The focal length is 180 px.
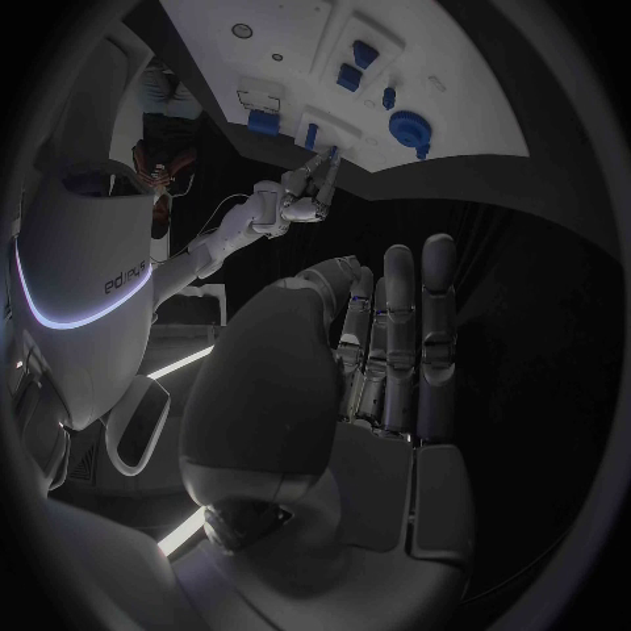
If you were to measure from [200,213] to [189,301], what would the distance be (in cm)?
74.0

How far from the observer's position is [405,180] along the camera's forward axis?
1.204 feet

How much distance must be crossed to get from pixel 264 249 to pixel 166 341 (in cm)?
287.7

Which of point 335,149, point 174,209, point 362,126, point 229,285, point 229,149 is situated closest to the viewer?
point 362,126

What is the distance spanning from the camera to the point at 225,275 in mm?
1408

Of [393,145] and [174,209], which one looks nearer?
[393,145]

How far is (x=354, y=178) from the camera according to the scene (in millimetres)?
521

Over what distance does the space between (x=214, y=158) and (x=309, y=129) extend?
3.460ft

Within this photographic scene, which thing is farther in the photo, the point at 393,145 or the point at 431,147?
the point at 393,145

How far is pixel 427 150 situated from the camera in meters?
0.195

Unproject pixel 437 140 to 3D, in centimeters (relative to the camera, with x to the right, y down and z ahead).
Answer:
(17.4, -20.6, 17.4)

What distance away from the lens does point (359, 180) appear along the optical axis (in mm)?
524

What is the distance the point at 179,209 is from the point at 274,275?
2.931ft

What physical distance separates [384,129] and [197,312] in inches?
72.83

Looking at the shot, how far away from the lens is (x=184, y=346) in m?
2.898

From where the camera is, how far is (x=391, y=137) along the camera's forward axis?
0.751ft

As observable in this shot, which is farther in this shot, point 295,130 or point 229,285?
point 229,285

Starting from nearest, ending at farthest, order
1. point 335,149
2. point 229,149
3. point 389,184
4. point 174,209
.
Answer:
point 335,149, point 389,184, point 229,149, point 174,209

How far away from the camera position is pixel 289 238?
1.342 meters

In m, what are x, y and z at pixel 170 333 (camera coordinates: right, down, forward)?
(-2.977, 0.268, 2.856)

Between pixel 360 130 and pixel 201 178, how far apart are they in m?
1.228

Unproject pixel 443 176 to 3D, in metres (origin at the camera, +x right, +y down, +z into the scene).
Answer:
(0.248, -0.221, 0.255)

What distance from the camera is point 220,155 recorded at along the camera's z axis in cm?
85.6
